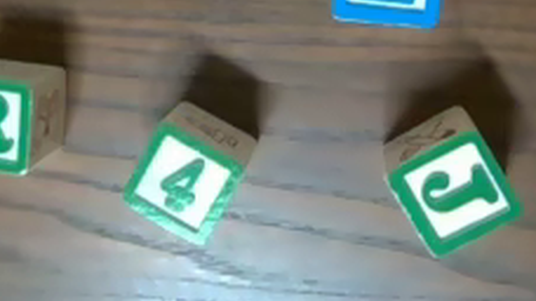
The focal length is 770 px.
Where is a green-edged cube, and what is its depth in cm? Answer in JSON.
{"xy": [447, 179], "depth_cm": 22.2}
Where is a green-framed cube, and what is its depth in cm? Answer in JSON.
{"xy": [3, 97], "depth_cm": 23.9}
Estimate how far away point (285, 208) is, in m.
0.26
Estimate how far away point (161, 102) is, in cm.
26.3
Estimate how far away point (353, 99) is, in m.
0.25
